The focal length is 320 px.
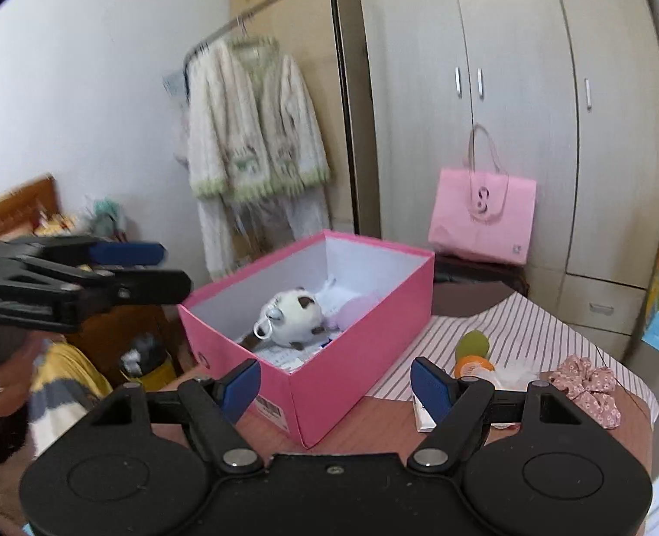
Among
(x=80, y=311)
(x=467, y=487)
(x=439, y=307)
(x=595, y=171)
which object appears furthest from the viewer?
(x=595, y=171)

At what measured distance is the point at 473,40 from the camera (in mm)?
754

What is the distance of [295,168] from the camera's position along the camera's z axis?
1239 mm

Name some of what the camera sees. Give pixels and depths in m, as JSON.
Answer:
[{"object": "green ball", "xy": [473, 345], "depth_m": 0.360}, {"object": "open pink box", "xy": [348, 367], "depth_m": 0.301}, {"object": "fluffy robe", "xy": [252, 128], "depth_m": 1.057}, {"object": "white-and-brown plush toy", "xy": [293, 317], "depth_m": 0.412}, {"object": "pink tote bag", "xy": [484, 215], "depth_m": 0.866}, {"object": "striped cloth", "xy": [517, 328], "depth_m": 0.447}]

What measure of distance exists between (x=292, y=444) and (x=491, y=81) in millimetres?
1055

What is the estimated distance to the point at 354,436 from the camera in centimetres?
29.6

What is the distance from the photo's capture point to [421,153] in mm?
1016

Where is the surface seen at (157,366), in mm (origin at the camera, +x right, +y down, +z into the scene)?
(-649, 358, 1051)

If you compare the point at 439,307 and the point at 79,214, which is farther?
the point at 79,214

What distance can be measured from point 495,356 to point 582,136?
0.810m

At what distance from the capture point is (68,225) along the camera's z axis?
0.979 meters

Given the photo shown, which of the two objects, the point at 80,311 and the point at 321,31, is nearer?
the point at 80,311

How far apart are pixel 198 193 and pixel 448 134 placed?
0.847 metres

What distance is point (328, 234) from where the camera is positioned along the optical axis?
0.545 metres

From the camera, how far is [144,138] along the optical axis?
130.7cm

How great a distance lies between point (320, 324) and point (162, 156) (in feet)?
4.710

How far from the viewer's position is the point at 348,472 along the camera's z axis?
5.2 cm

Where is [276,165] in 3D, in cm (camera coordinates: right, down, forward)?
(-19.8, -38.9, 116.7)
